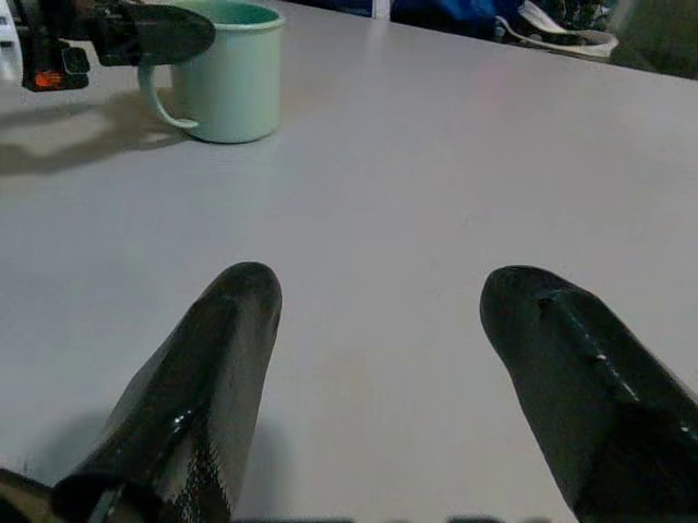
pixel (197, 97) vs pixel (267, 291), which is further away
Pixel (197, 97).
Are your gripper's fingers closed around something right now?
No, my fingers are apart with nothing held between them.
Between pixel (524, 377) and the mug at pixel (228, 75), what's the distance?
Approx. 26.4 cm.
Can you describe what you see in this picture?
My two dark gripper fingers reach over a pale, mostly bare tabletop, with a light green mug at the upper left beside another dark gripper-like device, and some blue and white items in the background.
Am I right that pixel (95, 118) is closer to the camera than pixel (480, 251), or not?
No.
